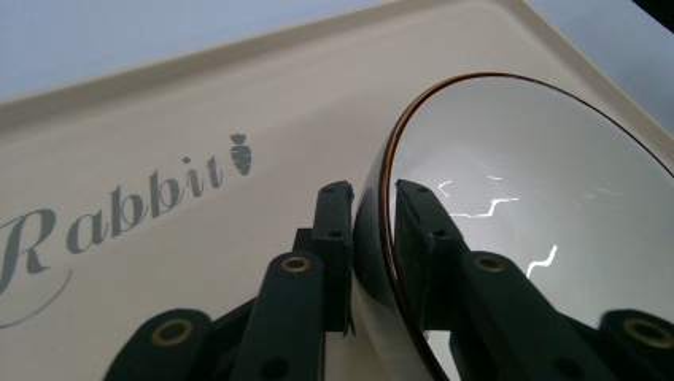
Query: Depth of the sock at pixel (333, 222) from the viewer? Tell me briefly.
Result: This photo doesn't show any sock.
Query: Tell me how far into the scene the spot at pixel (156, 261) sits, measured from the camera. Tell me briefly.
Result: Maybe 11.7 cm.
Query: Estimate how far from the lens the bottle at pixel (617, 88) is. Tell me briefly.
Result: This photo doesn't show any bottle.
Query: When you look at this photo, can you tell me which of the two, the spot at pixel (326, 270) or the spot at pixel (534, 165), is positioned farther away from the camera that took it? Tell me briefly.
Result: Looks like the spot at pixel (534, 165).
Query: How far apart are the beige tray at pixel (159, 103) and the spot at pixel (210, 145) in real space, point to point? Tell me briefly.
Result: It's about 2.8 cm.
